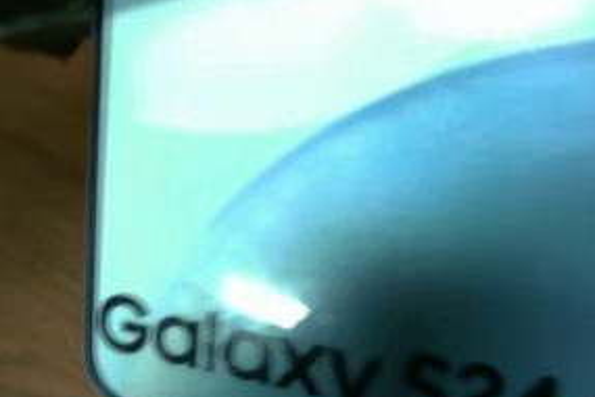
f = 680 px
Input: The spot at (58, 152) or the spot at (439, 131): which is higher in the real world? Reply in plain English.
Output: The one that's higher is the spot at (439, 131).
